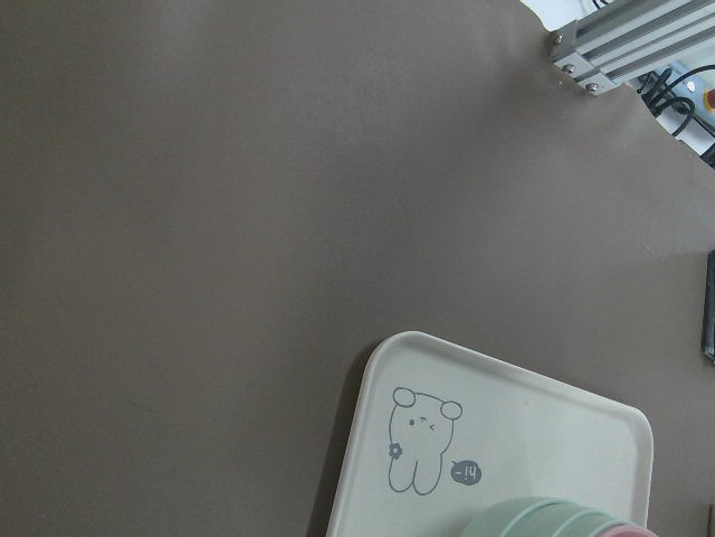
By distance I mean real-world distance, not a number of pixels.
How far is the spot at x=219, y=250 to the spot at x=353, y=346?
roughly 100 mm
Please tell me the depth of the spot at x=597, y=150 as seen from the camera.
roughly 471 mm
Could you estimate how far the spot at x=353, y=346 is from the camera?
roughly 321 mm
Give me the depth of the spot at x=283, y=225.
roughly 304 mm
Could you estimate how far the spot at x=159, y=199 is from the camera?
roughly 269 mm
